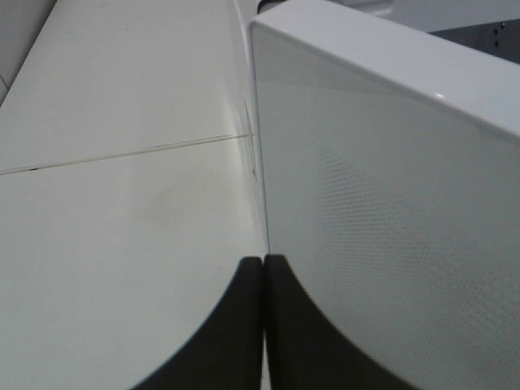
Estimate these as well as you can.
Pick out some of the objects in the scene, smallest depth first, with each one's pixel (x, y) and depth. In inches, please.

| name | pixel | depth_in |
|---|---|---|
| white panel | [391, 152] | 5.6 |
| white panel | [108, 267] | 15.5 |
| white panel | [101, 77] | 25.8 |

